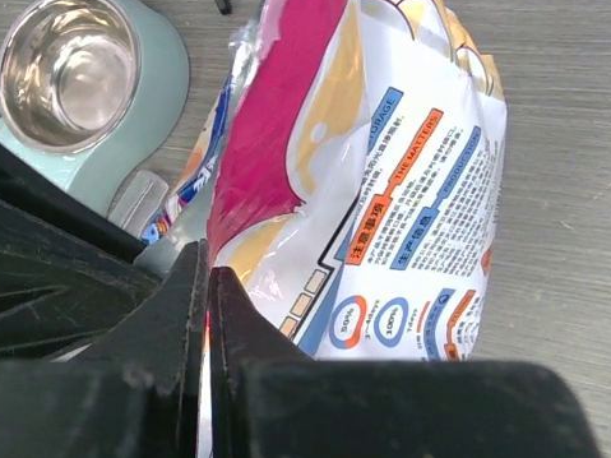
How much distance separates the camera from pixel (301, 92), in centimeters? 14.4 cm.
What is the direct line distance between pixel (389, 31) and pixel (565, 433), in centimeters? 15.8 cm.
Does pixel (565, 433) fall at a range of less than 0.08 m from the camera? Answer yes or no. Yes.
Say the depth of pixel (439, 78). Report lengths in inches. 7.7 in.
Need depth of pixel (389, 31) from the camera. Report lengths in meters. 0.175 m.
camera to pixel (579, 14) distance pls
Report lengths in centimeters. 38.9 cm.
